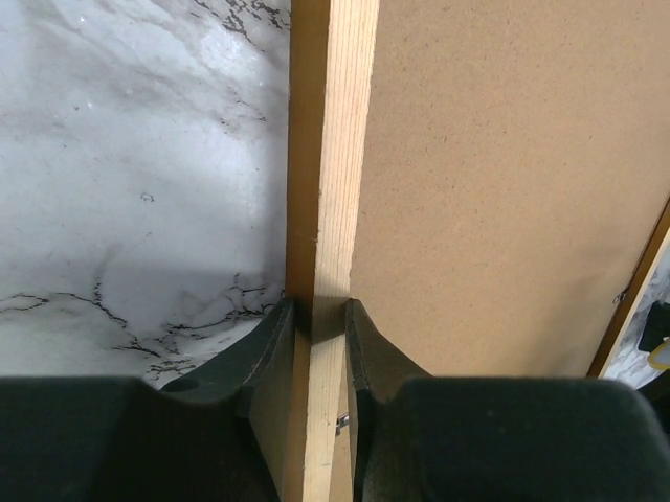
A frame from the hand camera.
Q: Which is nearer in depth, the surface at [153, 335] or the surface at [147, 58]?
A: That's the surface at [147, 58].
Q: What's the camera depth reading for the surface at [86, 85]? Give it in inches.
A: Depth: 3.7 inches.
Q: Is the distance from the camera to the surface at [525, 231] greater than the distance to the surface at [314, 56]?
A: Yes.
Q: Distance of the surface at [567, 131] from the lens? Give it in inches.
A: I'd estimate 8.1 inches.
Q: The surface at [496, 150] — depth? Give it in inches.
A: That's 7.1 inches.
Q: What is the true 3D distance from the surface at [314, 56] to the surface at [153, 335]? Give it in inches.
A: Straight line: 3.8 inches.
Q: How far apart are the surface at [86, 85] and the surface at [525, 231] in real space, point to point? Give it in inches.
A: roughly 8.1 inches
